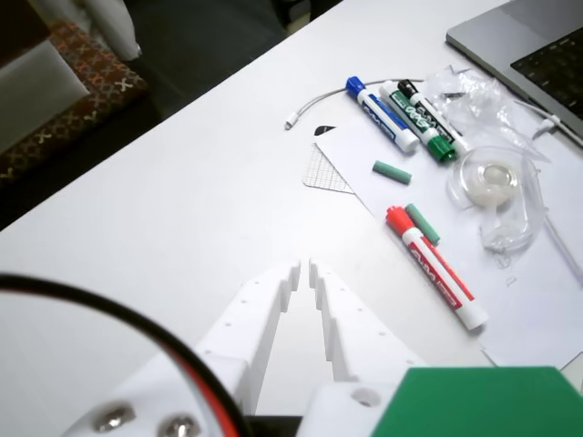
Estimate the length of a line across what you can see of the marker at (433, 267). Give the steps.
True size: about 1.8 cm
Edges: (426, 273), (443, 260)
Size in the image = sqrt((443 - 426)^2 + (273 - 260)^2) = 21 px
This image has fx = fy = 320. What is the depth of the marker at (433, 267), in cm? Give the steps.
Distance = focal length * true size / size in the image = 320 * 1.8 / 21 = 27.4 cm
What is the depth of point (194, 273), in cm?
30.9
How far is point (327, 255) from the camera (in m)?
0.302
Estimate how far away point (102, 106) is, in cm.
67.6
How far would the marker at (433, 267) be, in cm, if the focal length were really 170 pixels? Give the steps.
Distance = focal length * true size / size in the image = 170 * 1.8 / 21 = 14.6 cm
